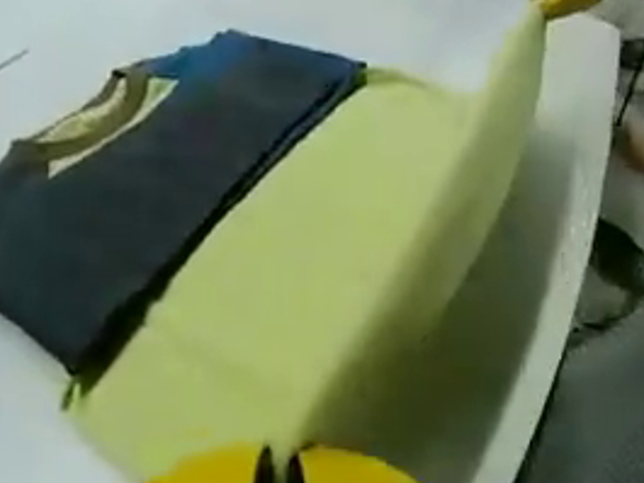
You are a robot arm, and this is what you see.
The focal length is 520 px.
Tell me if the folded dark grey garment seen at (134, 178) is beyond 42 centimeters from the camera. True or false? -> False.
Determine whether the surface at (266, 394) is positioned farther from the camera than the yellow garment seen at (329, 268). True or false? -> False.
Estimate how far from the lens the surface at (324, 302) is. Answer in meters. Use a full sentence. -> In camera coordinates, the surface at (324, 302) has a depth of 0.268 meters.
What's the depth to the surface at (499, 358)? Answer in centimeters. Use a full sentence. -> The estimated depth of the surface at (499, 358) from the camera is 25.0 centimeters.
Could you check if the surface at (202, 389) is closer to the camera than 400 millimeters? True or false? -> True.
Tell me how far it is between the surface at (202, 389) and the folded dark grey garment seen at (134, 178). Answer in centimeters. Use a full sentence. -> A straight line from the surface at (202, 389) to the folded dark grey garment seen at (134, 178) would be 15.8 centimeters long.
